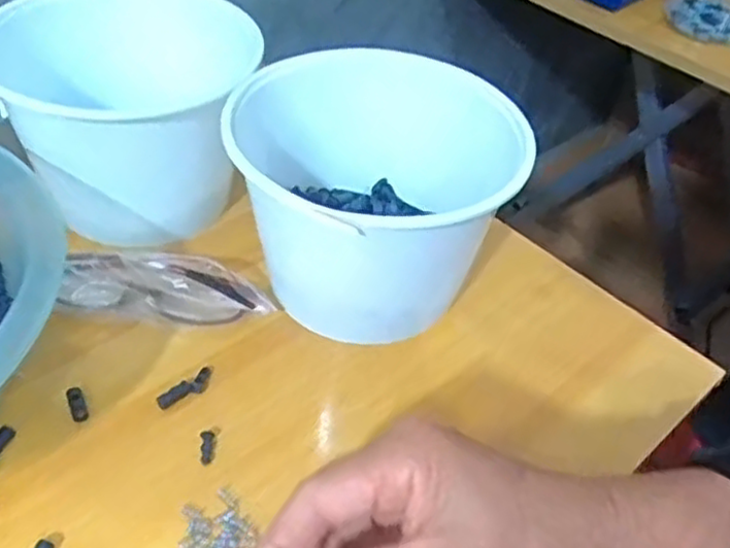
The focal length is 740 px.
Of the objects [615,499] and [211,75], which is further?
[211,75]

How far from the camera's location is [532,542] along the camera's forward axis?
0.802 feet

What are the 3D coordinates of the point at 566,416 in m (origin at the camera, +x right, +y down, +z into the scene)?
(0.114, 0.081, 0.417)

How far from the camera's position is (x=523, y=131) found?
401mm

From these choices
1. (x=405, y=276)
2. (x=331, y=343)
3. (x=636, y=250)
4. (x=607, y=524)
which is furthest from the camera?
(x=636, y=250)

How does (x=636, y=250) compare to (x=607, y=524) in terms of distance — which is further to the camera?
(x=636, y=250)

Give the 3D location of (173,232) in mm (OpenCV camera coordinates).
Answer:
(-121, -26, 465)

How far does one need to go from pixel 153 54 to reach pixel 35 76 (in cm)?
7.9

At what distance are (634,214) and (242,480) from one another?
3.173 ft

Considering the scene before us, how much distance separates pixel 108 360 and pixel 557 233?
96.4 centimetres

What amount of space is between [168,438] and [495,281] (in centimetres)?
23.1

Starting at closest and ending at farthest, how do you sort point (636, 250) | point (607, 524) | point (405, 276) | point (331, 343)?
point (607, 524), point (405, 276), point (331, 343), point (636, 250)

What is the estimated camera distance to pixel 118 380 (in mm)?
396

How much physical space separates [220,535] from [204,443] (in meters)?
0.050

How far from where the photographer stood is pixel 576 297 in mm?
482

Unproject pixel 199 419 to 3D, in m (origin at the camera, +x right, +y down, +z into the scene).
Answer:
(-0.086, 0.076, 0.383)

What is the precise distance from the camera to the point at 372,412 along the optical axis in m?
0.396

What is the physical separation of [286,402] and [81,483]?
0.108 metres

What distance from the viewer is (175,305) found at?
0.426 meters

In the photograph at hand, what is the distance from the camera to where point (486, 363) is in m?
0.437

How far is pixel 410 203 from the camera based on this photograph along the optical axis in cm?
50.1

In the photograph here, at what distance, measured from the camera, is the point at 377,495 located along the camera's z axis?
0.817 ft
